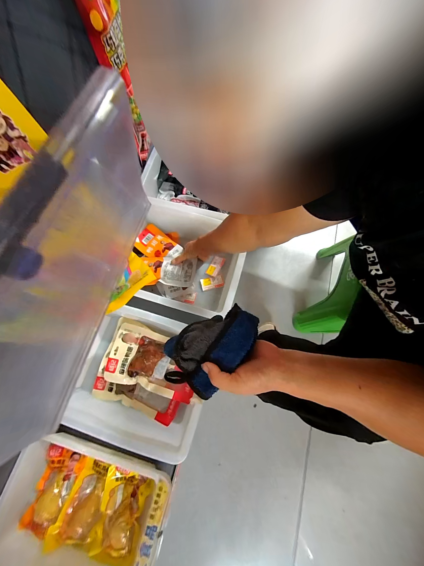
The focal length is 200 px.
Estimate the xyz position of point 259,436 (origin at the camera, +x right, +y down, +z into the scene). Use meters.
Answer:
(0.155, 0.495, 0.638)

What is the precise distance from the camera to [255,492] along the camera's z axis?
1.872 ft

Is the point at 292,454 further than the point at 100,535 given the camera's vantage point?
Yes

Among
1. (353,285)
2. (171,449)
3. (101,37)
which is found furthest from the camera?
(353,285)

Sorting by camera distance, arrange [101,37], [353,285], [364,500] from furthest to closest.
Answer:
[364,500], [353,285], [101,37]

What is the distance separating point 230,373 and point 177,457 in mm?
319

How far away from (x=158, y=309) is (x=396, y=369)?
0.449m

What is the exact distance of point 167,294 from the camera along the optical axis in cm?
58.1

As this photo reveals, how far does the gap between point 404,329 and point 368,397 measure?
91mm

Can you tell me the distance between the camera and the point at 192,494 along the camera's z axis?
569 millimetres

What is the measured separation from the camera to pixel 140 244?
0.626 metres

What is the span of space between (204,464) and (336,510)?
1.281ft

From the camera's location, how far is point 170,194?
692 millimetres

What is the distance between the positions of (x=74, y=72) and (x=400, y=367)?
0.697 metres

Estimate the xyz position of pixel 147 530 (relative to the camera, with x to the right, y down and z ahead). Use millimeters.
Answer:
(-132, 506, 404)

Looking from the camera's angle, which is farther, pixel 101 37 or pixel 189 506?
pixel 189 506

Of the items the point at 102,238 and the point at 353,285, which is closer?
the point at 353,285

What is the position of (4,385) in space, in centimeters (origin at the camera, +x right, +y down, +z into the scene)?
(-43.1, 21.3, 41.0)

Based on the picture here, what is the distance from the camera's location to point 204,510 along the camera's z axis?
1.858 ft

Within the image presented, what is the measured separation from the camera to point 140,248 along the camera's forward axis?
24.40 inches

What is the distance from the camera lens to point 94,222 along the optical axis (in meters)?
0.581

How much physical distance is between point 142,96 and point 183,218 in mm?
297

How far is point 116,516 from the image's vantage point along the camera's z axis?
17.24 inches
